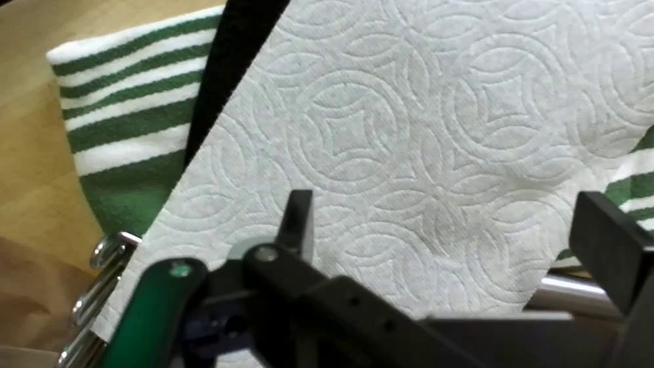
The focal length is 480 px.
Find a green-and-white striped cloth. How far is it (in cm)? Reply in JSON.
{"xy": [129, 72], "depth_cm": 23.8}
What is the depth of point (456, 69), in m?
0.221
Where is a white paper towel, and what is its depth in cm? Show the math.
Pixel: (482, 52)
Edge pixels: (248, 70), (548, 267)
Apparent size = sqrt((548 - 248)^2 + (267 - 70)^2) = 359 px
Actual size ≈ 17.4 cm
Depth = focal length * actual size / apparent size = 480 * 17.4 / 359 = 23.3 cm
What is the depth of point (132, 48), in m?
0.238
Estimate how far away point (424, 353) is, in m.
0.075
